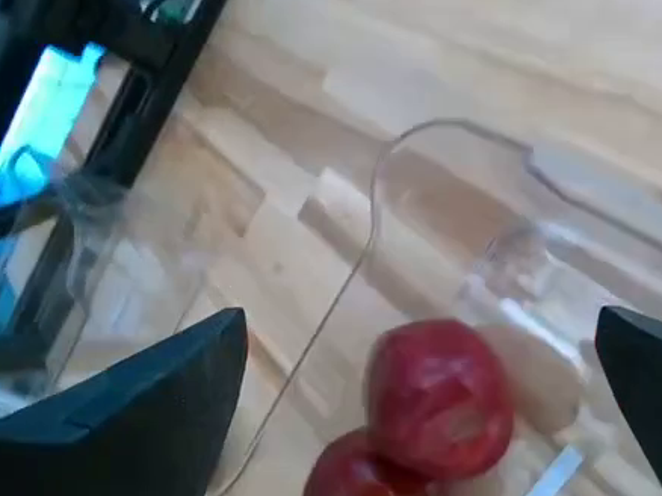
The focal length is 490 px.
<question>If the camera panned right, would the bright red round fruit at (439, 395)'s distance from the centre of the view grow?</question>
<answer>no</answer>
<question>Does the left side of the frame lie nearer to the bright red round fruit at (439, 395) than the right side does?</question>
<answer>no</answer>
<question>Discarding the one that sits higher in the picture, which of the dark red round fruit at (357, 486) or the bright red round fruit at (439, 395) is kept?</question>
<answer>the dark red round fruit</answer>
<question>A scanner reads this picture one horizontal line at a time, beginning with the top line. Which of the bright red round fruit at (439, 395) or the dark red round fruit at (357, 486) does it reach first?</question>
<answer>the bright red round fruit</answer>
